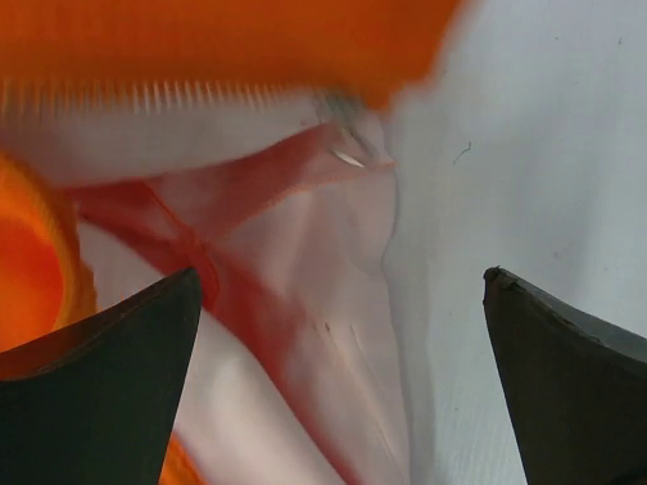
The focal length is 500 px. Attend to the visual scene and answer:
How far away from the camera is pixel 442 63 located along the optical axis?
0.322 meters

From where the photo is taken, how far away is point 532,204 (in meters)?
0.287

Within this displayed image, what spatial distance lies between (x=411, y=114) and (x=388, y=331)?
5.53 inches

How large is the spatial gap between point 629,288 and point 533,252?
52 mm

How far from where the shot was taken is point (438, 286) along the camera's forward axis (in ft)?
0.981

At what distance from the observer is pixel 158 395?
0.120 m

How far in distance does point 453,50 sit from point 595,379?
0.284m

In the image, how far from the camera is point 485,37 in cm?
31.4

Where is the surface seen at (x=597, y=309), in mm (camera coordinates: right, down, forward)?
(149, 37, 265)

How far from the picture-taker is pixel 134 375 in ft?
0.349

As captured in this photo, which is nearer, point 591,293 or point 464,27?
point 591,293

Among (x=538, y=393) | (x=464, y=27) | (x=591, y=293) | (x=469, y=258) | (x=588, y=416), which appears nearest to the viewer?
(x=588, y=416)

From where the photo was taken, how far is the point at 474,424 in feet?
0.915

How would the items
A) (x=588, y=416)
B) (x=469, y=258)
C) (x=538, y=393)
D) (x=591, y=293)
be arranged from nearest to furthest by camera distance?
1. (x=588, y=416)
2. (x=538, y=393)
3. (x=591, y=293)
4. (x=469, y=258)

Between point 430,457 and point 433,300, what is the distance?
8.8 cm

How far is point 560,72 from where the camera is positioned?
29.3cm

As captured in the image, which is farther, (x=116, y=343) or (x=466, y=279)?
(x=466, y=279)

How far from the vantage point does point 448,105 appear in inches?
12.43

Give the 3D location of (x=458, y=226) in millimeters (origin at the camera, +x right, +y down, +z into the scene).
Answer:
(82, -10, 300)

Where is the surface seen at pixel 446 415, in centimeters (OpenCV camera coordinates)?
(7.0, 9.8, 28.5)

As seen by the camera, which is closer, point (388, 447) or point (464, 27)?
point (388, 447)
